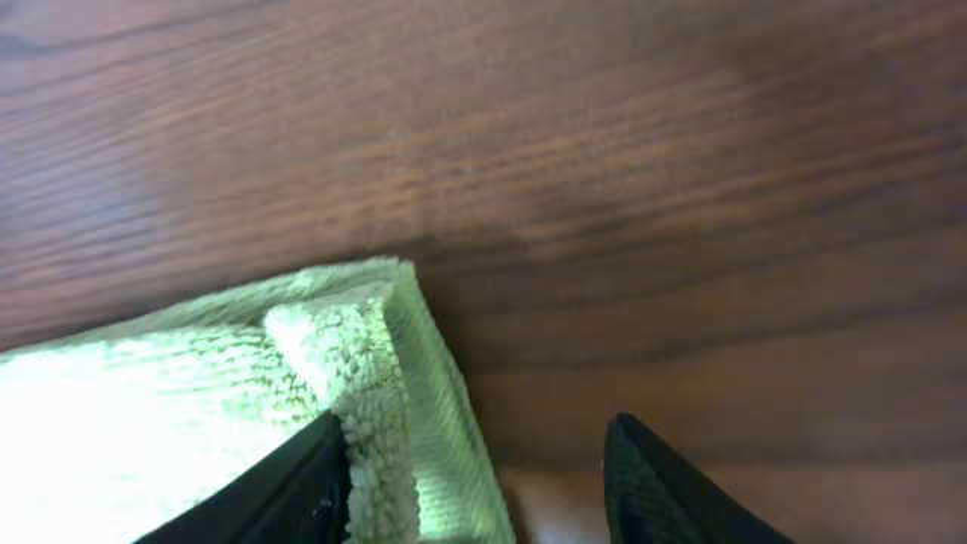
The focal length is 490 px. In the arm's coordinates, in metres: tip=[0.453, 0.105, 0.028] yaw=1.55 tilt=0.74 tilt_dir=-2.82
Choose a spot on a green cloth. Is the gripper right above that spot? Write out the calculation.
Green cloth: at (173, 392)
Going straight down, the gripper lands at: (517, 438)
Error right in the image: about -0.094 m
Error up in the image: about 0.011 m
Image right, in the arm's axes = (cos(yaw), sin(yaw)) = (cos(1.55), sin(1.55)) = (0.021, 1.000)
Image up, in the arm's axes = (-sin(yaw), cos(yaw)) = (-1.000, 0.021)
Move = error right * image right + error up * image up = -0.094 * (0.021, 1.000) + 0.011 * (-1.000, 0.021) = (-0.013, -0.094) m
Goal = tip + move = (0.453, 0.105) + (-0.013, -0.094) = (0.440, 0.011) m
Distance to move = sqrt((-0.013)^2 + (-0.094)^2) = 0.095 m
Lined up (within 0.02 m)? 0.095 >= 0.02, so no
